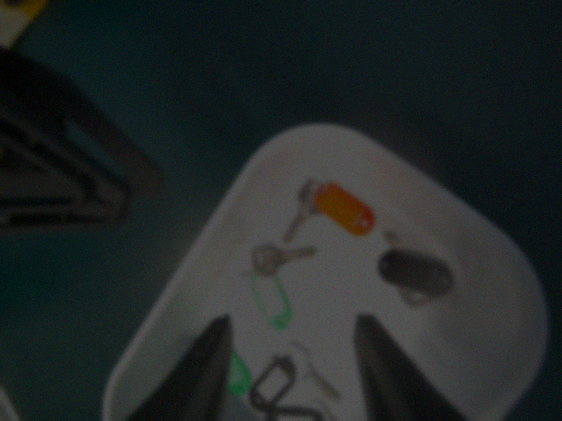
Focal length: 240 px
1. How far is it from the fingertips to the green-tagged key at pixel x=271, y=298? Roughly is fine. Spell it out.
Ten centimetres
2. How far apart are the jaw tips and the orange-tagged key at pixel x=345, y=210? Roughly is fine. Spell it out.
Ten centimetres
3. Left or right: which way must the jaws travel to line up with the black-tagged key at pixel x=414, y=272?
Right
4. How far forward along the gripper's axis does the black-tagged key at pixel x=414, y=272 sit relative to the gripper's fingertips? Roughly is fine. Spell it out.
Seven centimetres
